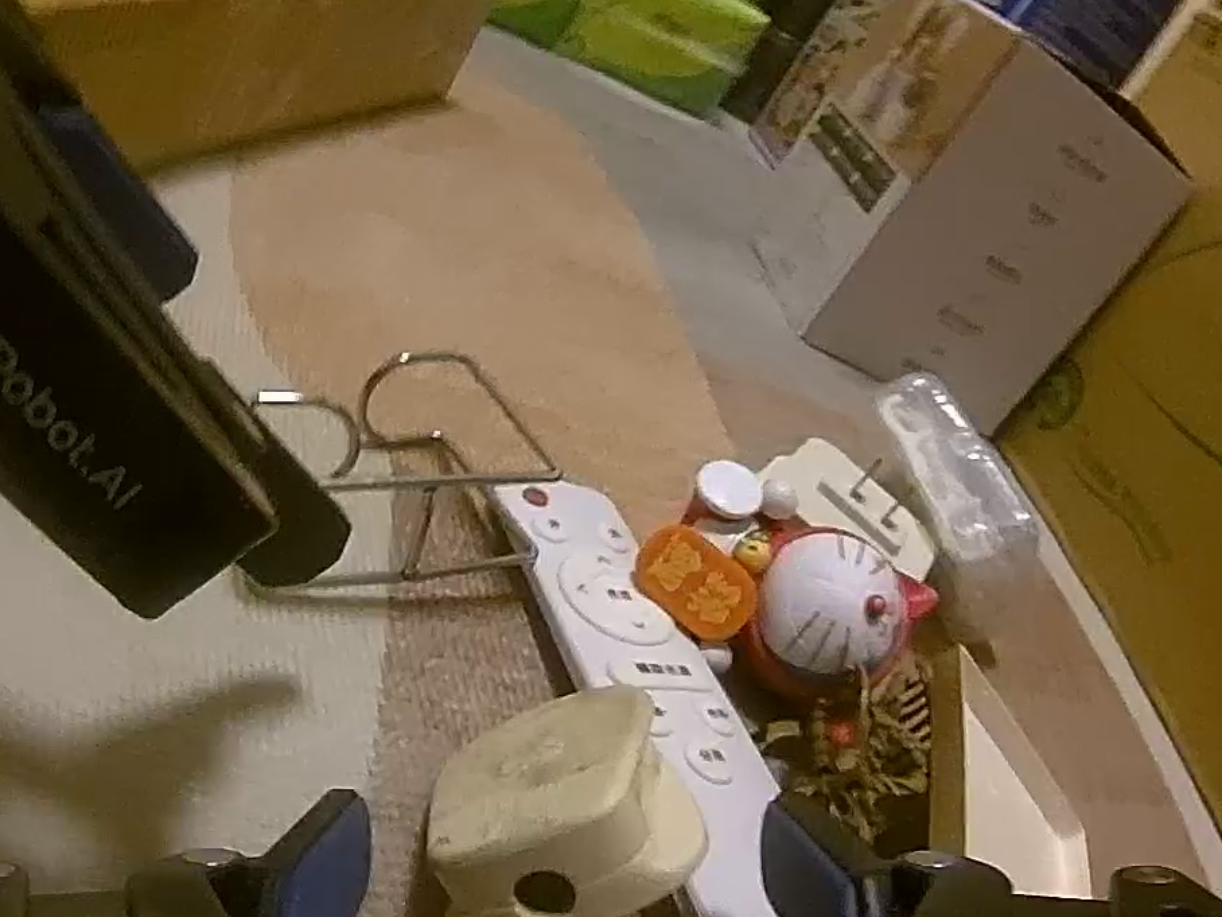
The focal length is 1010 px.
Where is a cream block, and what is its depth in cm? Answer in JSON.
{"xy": [557, 822], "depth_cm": 12.4}
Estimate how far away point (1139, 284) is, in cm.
42.3
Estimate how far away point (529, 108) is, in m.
0.507
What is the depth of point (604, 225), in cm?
42.8
